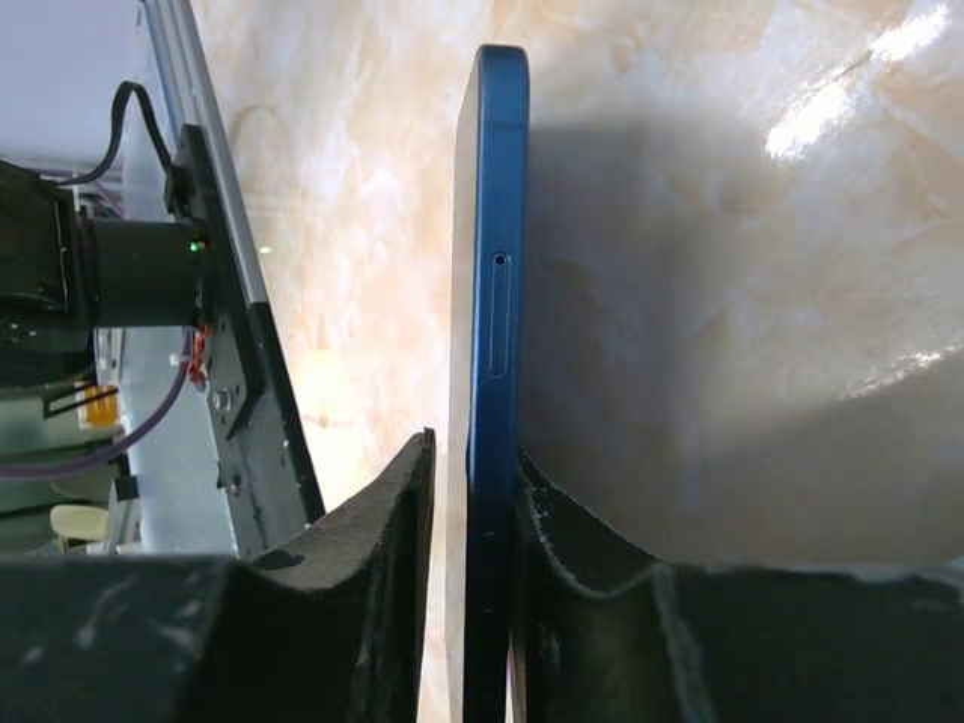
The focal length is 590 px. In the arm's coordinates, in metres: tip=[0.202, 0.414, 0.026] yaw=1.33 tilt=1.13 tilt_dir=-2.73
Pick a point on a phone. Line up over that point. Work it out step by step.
Phone: at (493, 119)
Spot straight below the gripper: (504, 441)
Error right in the picture ≈ 0.044 m
Error up in the picture ≈ 0.063 m
Picture right, in the arm's axes = (cos(yaw), sin(yaw)) = (cos(1.33), sin(1.33)) = (0.238, 0.971)
Picture up, in the arm's axes = (-sin(yaw), cos(yaw)) = (-0.971, 0.238)
Move = error right × picture right + error up × picture up = 0.044 × (0.238, 0.971) + 0.063 × (-0.971, 0.238) = (-0.051, 0.058) m
Goal = tip + move = (0.202, 0.414) + (-0.051, 0.058) = (0.151, 0.472) m
Length of the move = √((-0.051)² + 0.058²) = 0.077 m
Lined up already (within 0.02 m)? 0.077 ≥ 0.02, so no
